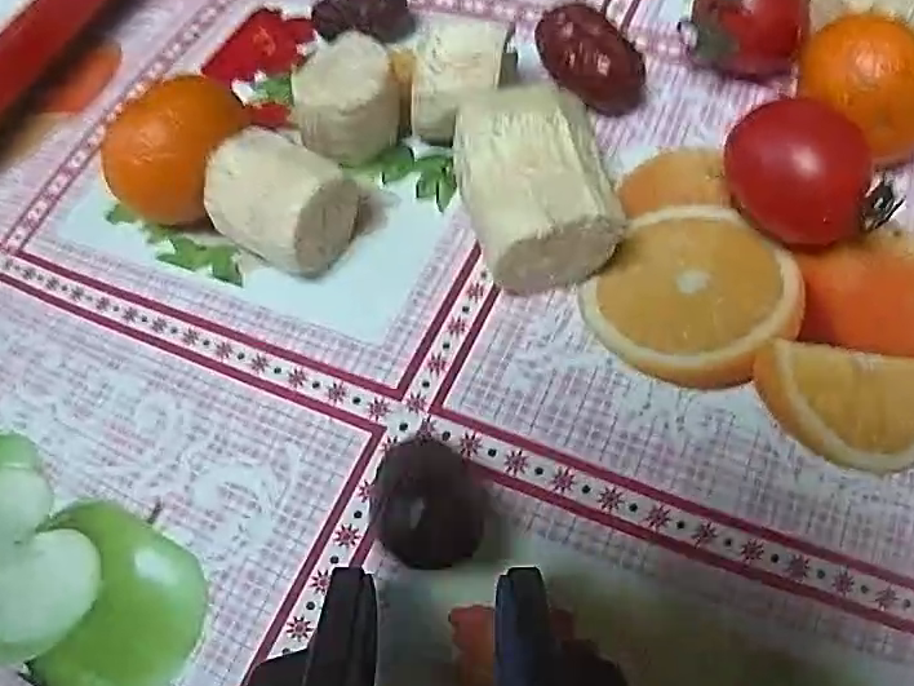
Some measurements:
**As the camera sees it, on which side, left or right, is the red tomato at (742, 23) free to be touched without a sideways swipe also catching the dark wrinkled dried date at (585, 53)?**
Right

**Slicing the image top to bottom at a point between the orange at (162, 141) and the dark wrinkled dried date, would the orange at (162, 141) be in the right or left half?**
Left

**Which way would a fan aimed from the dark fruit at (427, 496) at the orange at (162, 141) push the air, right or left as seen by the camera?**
Left

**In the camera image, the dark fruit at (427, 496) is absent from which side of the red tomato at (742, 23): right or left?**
Right

